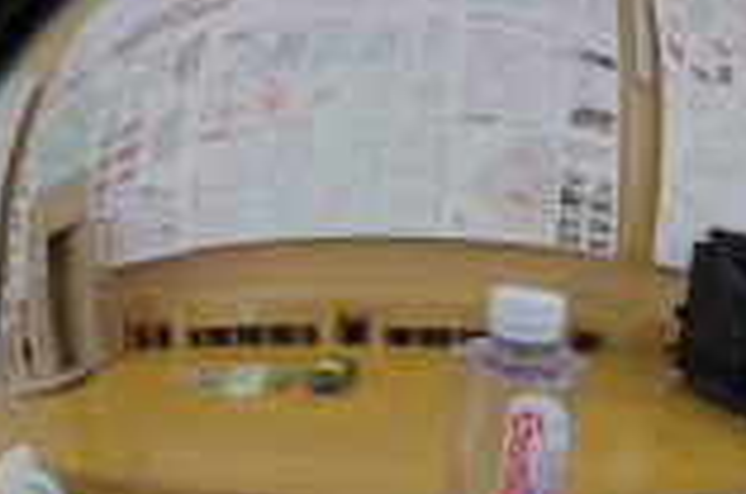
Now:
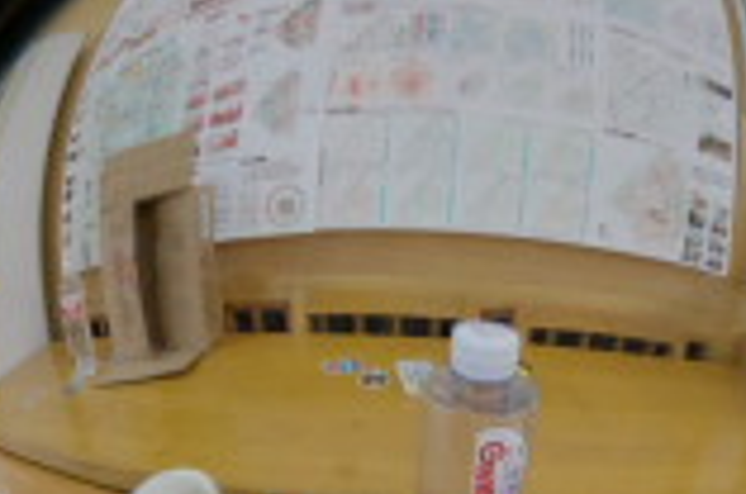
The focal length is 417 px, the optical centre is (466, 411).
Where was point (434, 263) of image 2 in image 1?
[293, 271]
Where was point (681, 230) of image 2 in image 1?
[553, 211]
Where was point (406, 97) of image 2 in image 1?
[267, 115]
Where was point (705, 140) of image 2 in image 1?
[579, 113]
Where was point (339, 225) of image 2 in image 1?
[210, 243]
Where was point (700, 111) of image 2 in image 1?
[574, 84]
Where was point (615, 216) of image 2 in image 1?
[472, 203]
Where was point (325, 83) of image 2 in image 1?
[202, 112]
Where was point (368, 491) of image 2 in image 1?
[144, 473]
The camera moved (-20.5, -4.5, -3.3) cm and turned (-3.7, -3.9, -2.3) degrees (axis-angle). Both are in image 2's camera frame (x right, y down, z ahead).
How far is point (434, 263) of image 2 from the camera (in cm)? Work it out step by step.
Match in image 1: (293, 271)
Lens distortion: too large to triangulate
Depth by eye ~ 73.5 cm
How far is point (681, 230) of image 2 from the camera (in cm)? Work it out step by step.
Match in image 1: (553, 211)
Lens distortion: too large to triangulate
Depth by eye ~ 69.0 cm
